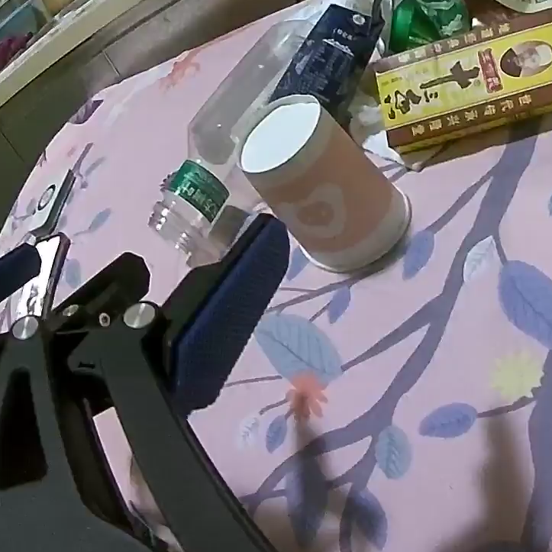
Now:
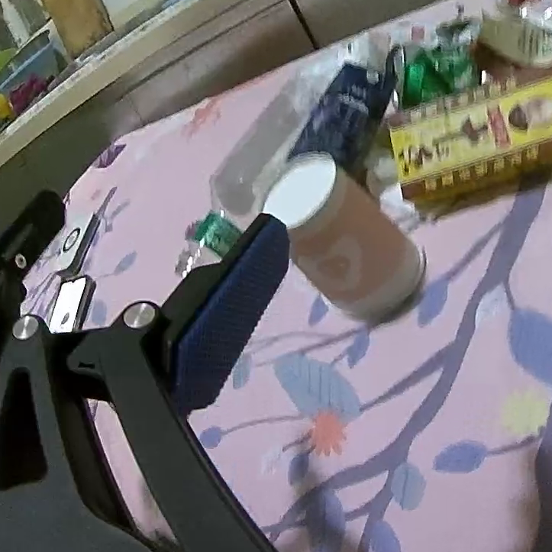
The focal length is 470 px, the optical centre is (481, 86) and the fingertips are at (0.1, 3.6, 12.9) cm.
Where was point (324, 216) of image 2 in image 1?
[305, 160]
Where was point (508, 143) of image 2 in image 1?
[499, 89]
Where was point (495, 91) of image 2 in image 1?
[487, 36]
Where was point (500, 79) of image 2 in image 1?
[492, 25]
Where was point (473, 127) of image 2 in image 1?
[464, 71]
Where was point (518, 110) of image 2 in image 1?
[510, 55]
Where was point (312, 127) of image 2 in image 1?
[295, 70]
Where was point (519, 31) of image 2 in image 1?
out of view
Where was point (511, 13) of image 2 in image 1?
out of view
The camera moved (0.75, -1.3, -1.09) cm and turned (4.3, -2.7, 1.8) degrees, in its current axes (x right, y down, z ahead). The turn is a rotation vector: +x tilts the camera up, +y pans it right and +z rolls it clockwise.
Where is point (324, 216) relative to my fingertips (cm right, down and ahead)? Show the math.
In image 1: (305, 160)
Lens distortion: too large to triangulate
Depth: about 21.5 cm
Right of the camera: about -7.7 cm
Down from the camera: about 6.4 cm
Offset = (right, down, depth) - fingertips = (-7.7, 6.4, 21.5) - (0.1, 3.6, 12.9) = (-7.8, 2.8, 8.6) cm
Between the fingers? no
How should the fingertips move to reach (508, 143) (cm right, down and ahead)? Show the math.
In image 1: (499, 89)
Lens distortion: too large to triangulate
Depth: about 28.4 cm
Right of the camera = (x - centre x) * depth / focal length = (508 - 481) * 28.4 / 470 = 1.6 cm
Down from the camera = (y - centre y) * depth / focal length = (143 - 86) * 28.4 / 470 = 3.4 cm
Offset = (right, down, depth) - fingertips = (1.6, 3.4, 28.4) - (0.1, 3.6, 12.9) = (1.5, -0.2, 15.5) cm
Between the fingers? no
